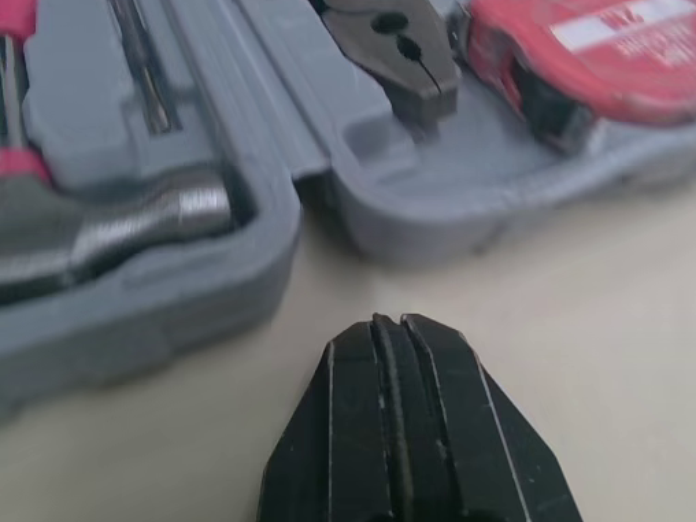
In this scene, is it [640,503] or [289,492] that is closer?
[289,492]

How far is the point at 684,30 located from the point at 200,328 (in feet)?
0.409

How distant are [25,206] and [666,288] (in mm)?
117

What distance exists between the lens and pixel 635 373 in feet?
0.304

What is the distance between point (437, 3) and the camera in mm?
144

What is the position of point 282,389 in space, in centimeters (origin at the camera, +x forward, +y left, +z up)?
(8.9, 1.1, -2.1)

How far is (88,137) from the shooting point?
10.1 cm

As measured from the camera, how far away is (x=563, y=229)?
4.30 inches

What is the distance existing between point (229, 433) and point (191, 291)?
2.4cm

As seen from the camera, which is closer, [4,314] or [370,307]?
[4,314]

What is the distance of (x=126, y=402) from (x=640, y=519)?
0.083m

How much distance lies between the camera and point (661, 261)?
0.105m

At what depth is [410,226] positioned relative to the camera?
9.2cm

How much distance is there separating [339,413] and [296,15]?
0.100 metres

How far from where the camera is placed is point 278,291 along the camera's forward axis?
92mm

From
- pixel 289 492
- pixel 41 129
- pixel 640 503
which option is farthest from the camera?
pixel 41 129

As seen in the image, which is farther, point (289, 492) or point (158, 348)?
point (158, 348)

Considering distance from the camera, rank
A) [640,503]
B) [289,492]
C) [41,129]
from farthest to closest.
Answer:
1. [41,129]
2. [640,503]
3. [289,492]

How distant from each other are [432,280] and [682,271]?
49mm

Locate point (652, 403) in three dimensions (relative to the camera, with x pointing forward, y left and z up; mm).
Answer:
(90, -52, -24)

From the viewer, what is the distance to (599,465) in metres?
0.083

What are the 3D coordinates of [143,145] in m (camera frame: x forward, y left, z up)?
(0.107, 0.040, 0.022)

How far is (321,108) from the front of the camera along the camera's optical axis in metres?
0.106
